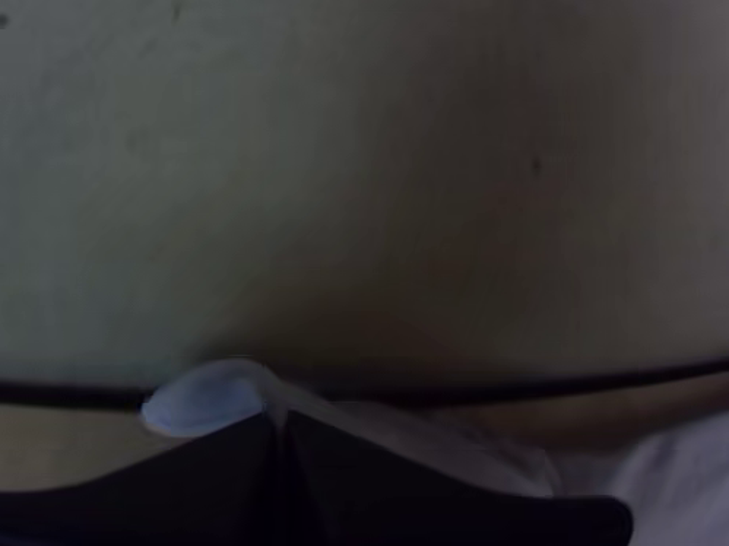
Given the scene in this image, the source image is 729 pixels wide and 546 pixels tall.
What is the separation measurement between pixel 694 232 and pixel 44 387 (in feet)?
1.07

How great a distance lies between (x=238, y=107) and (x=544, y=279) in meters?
0.15

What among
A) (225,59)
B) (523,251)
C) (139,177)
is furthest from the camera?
(523,251)

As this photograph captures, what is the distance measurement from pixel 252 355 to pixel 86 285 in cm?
8.2

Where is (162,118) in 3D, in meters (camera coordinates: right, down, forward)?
(-0.050, -0.040, 0.117)

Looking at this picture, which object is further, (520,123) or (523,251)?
(523,251)

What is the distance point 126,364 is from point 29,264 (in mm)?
77

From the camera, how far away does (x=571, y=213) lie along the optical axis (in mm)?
182

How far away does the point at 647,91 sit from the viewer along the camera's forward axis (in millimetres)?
138

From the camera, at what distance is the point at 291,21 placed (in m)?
0.10

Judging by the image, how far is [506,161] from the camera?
15.5 centimetres

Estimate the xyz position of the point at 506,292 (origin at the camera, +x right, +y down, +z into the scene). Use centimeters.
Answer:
(6.3, 0.8, 21.7)

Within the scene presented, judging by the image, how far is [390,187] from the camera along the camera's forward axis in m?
0.15

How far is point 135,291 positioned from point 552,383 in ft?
0.85

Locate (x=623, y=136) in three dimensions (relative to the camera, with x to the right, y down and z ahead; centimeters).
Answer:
(9.0, -4.6, 15.3)

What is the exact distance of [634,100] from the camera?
0.14 meters

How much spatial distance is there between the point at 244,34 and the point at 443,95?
5.5 cm

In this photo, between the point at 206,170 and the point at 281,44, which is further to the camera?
the point at 206,170

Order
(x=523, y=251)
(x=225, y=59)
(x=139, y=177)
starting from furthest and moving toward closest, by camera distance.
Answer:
(x=523, y=251), (x=139, y=177), (x=225, y=59)

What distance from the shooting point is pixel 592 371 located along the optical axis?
1.020ft

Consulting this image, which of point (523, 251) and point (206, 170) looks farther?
point (523, 251)

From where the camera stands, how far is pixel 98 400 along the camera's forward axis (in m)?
0.21

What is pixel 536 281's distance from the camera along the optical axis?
0.21 metres
